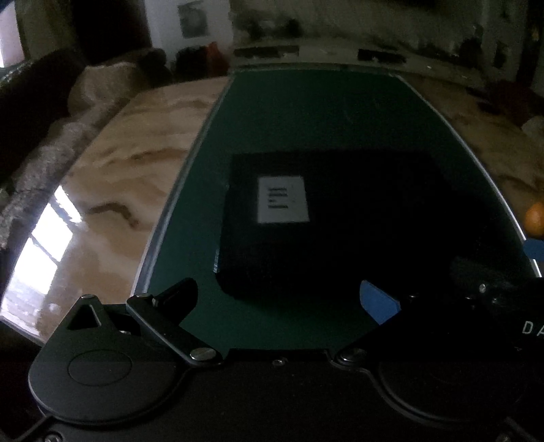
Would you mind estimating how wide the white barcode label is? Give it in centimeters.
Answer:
4.8
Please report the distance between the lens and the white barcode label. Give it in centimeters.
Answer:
25.7
